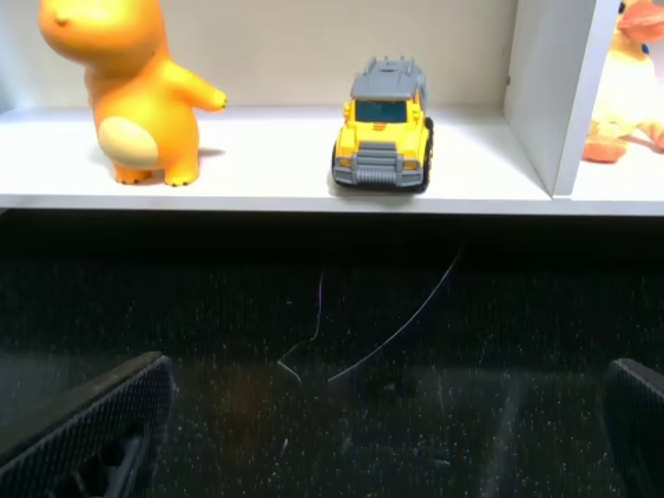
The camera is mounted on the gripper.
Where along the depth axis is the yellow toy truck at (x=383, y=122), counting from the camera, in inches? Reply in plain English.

The yellow toy truck at (x=383, y=122) has a depth from the camera of 10.4 in.

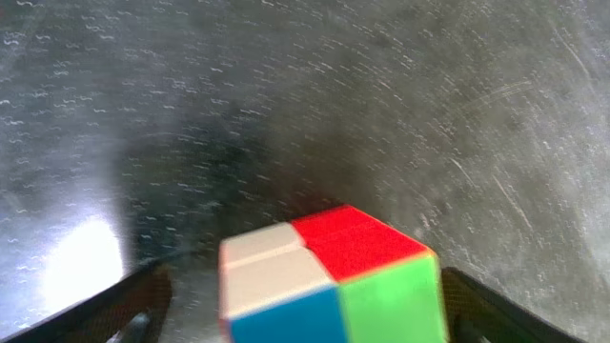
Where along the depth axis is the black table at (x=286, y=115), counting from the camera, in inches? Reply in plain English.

The black table at (x=286, y=115) has a depth from the camera of 4.5 in.

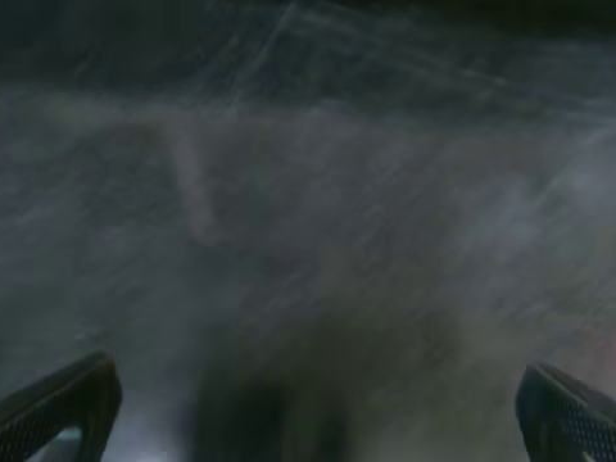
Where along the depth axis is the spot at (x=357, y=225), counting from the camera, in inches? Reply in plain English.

The spot at (x=357, y=225) has a depth from the camera of 9.2 in.

